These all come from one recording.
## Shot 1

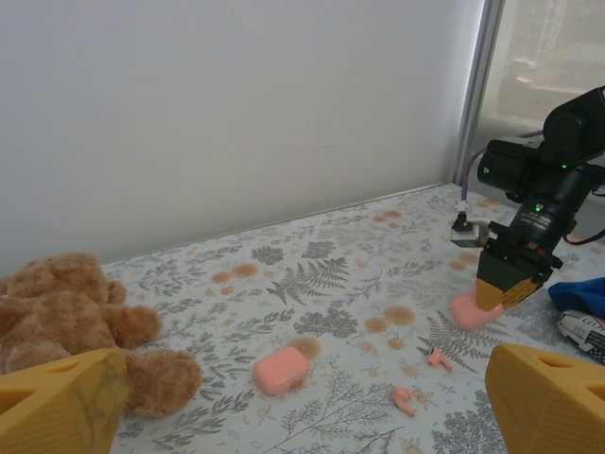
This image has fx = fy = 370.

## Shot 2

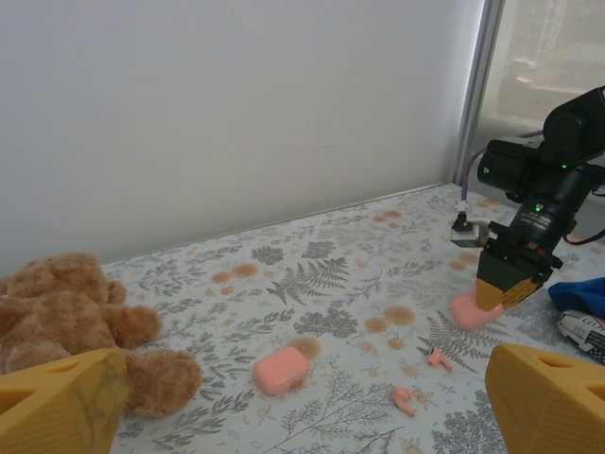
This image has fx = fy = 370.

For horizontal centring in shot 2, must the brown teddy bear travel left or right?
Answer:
Right.
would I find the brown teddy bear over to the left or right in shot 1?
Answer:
Left.
